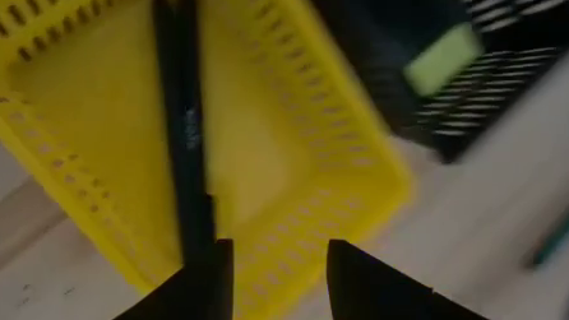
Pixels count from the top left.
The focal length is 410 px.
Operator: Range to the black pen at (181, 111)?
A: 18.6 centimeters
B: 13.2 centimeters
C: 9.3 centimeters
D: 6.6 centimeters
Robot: A
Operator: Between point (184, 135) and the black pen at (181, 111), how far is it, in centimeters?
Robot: 1.1 centimeters.
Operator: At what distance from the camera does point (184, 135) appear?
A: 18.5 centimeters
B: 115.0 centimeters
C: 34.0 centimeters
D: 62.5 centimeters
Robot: A
